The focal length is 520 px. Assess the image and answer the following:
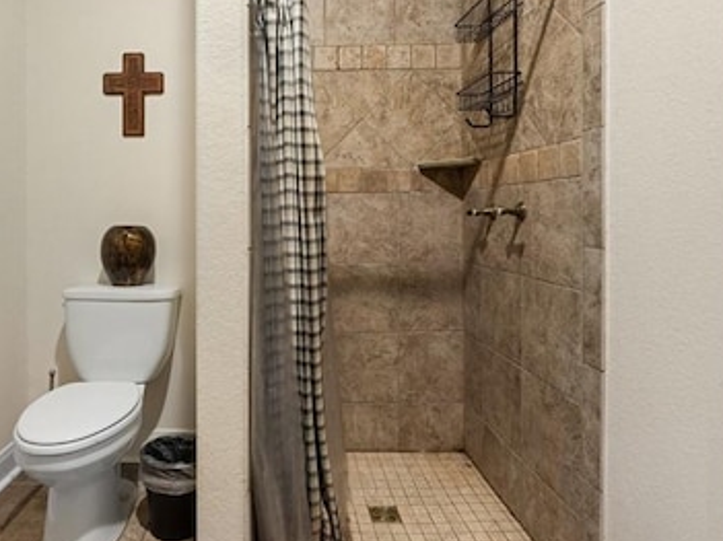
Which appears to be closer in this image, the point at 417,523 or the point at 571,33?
the point at 571,33

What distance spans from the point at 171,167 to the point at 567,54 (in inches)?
61.0

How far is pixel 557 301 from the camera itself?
158 centimetres

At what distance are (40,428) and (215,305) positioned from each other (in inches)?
27.4

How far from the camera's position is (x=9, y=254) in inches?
78.4

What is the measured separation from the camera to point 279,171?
4.52ft

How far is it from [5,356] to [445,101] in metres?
2.13

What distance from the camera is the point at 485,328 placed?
2.12m

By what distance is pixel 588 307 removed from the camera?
1429 millimetres

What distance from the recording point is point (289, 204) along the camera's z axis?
4.55ft

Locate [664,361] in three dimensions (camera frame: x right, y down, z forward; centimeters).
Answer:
(63, 18, 119)

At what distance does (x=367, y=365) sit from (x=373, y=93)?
1.20 meters

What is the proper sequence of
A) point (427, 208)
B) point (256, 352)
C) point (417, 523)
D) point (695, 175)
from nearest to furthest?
point (695, 175)
point (256, 352)
point (417, 523)
point (427, 208)

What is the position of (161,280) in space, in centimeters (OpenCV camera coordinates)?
(-87, 4, 217)

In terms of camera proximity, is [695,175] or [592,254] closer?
[695,175]

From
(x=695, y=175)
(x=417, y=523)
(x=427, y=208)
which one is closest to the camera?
(x=695, y=175)

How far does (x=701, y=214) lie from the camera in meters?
1.07

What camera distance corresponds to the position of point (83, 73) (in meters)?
2.07

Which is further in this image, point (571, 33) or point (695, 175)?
point (571, 33)

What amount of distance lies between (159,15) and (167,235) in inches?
37.3

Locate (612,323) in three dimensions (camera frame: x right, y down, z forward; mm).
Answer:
(600, 123, 1349)

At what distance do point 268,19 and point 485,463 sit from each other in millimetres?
1806

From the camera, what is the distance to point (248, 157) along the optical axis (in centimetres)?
128
